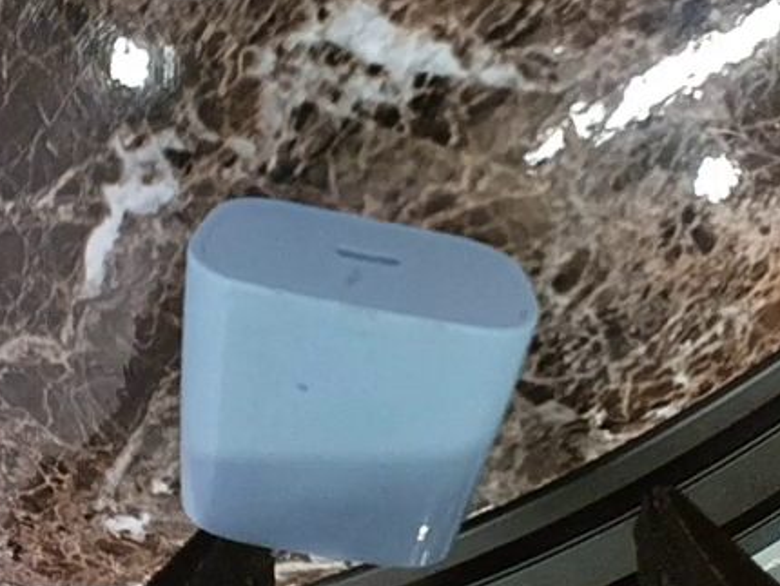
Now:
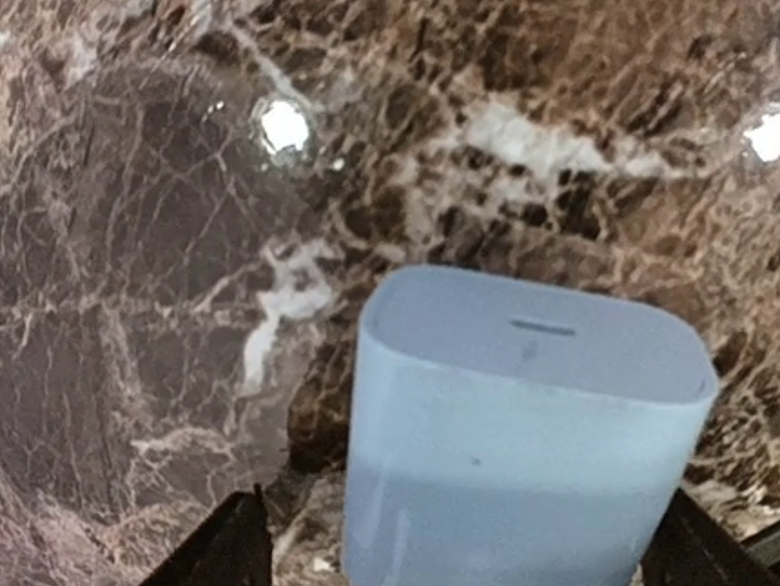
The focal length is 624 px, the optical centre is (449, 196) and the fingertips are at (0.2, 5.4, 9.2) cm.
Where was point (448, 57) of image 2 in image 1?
out of view
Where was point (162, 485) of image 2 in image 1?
out of view
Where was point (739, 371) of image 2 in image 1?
[581, 288]
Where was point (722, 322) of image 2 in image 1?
[566, 237]
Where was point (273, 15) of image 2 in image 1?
out of view
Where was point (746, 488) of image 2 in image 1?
[586, 411]
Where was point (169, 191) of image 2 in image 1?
[22, 76]
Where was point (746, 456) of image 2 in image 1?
[586, 377]
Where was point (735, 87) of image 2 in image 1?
[594, 11]
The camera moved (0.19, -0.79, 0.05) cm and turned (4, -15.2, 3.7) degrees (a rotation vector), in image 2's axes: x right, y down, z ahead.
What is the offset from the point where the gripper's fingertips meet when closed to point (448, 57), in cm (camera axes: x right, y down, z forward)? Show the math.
Same point in image 1: out of view, so can't triangulate
Depth ≈ 8.1 cm
Right of the camera = (x - centre x) * depth / focal length = (448 - 449) * 8.1 / 624 = 0.0 cm
Down from the camera = (y - centre y) * depth / focal length = (57 - 196) * 8.1 / 624 = -1.8 cm
From the fingertips = (right, down, depth) - fingertips = (0.0, -1.8, 8.1) - (0.2, 5.4, 9.2) = (-0.2, -7.2, -1.1) cm
Is that point where the fingertips would close? no
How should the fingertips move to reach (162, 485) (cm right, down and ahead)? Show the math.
Same point in image 1: out of view, so can't triangulate
Depth ≈ 11.0 cm
Right of the camera ≈ -5.9 cm
Down from the camera ≈ 6.0 cm
From the fingertips = (right, down, depth) - fingertips = (-5.9, 6.0, 11.0) - (0.2, 5.4, 9.2) = (-6.1, 0.6, 1.8) cm
Is that point where the fingertips would close? no
